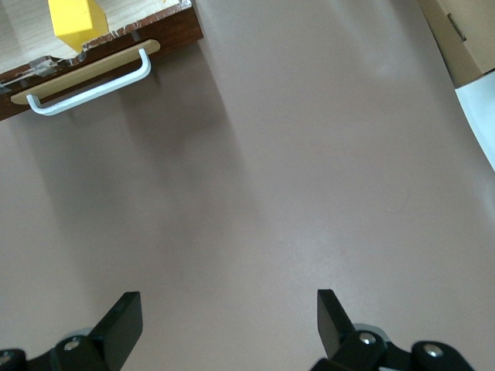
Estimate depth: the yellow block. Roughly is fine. ~37 centimetres
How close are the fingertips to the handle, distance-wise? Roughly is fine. ~33 centimetres
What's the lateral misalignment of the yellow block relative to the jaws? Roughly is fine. 20 centimetres left
